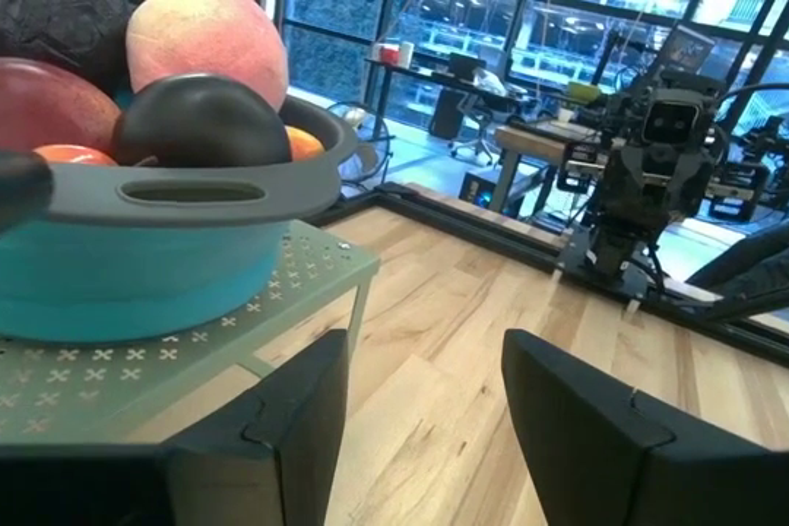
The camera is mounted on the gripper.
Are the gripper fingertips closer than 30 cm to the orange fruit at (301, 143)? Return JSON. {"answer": true}
